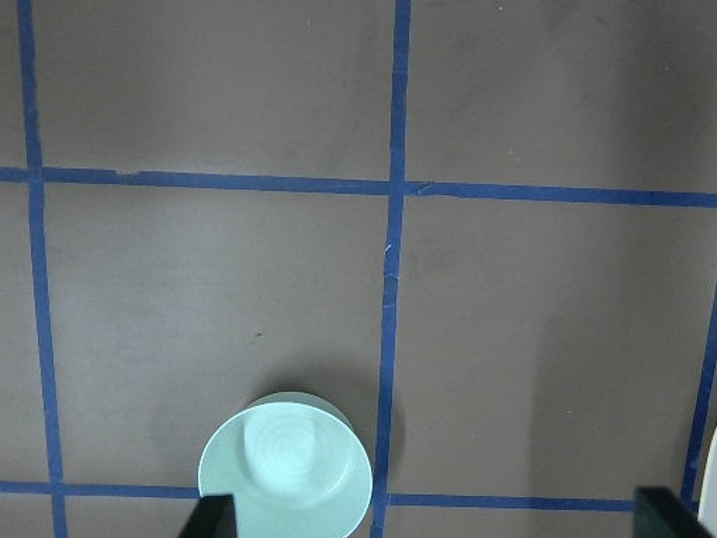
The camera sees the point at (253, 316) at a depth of 47.0 cm.
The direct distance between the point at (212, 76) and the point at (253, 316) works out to 16.6 cm.
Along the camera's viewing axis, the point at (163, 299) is 46.9 cm out.
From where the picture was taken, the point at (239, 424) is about 48.0 cm away.
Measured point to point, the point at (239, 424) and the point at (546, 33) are 34.4 cm apart.
